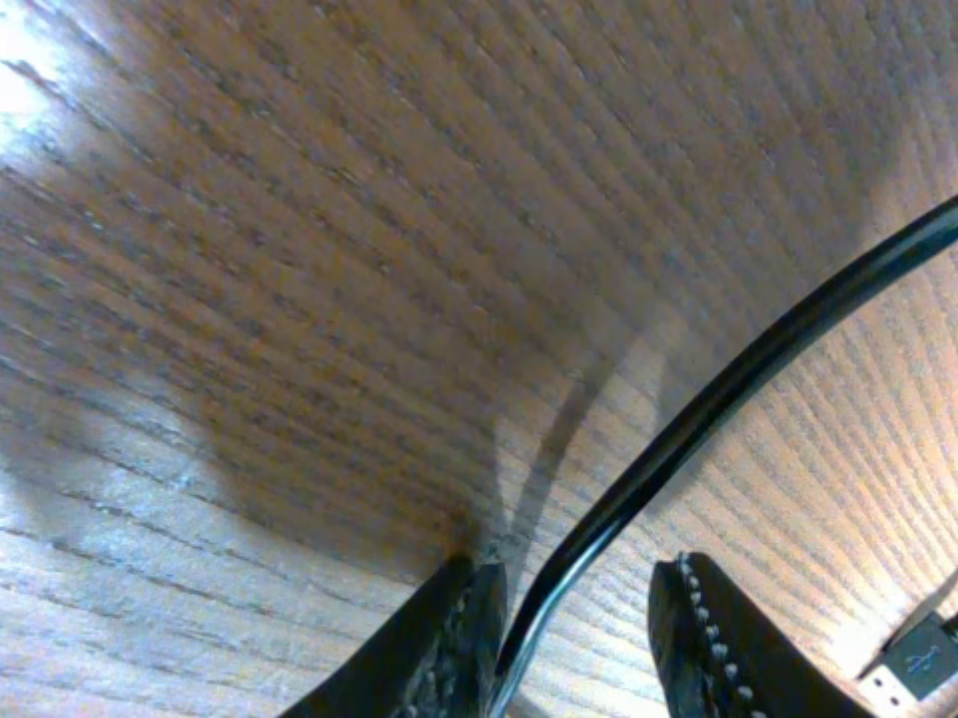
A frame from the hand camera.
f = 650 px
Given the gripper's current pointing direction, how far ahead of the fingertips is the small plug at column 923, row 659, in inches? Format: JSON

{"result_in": 2.4}

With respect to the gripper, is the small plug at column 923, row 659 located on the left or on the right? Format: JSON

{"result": "right"}

